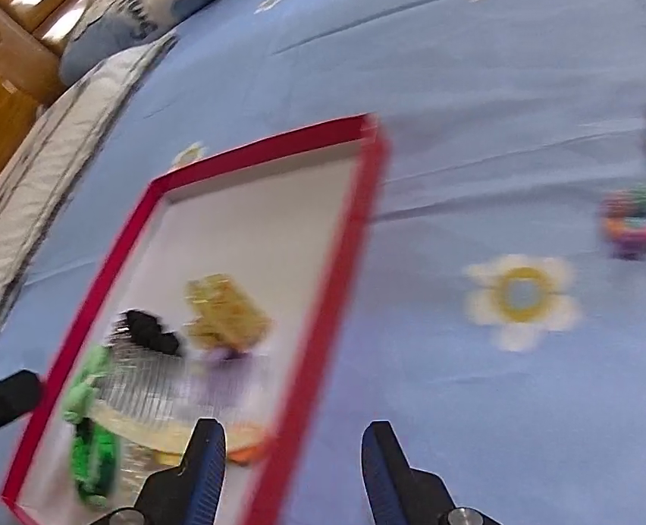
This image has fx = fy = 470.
Query: Checking: how far is the point at 221,102 from my camera right now?
Result: About 45.5 centimeters from the camera.
Query: Checking: how far is the point at 300,33 from my camera right now?
Result: About 45.2 centimeters from the camera.
Query: Checking: how far is the point at 82,456 from my camera right now?
Result: About 24.0 centimeters from the camera.
Query: Checking: how far is the point at 303,401 from my camera right now?
Result: About 18.8 centimeters from the camera.
Query: Checking: how far is the point at 220,149 from my camera right now?
Result: About 39.6 centimeters from the camera.
Query: Checking: how far is the point at 250,463 from my camera right now?
Result: About 19.2 centimeters from the camera.
Query: depth from camera for the point at 644,350
Result: 13.8 centimeters.
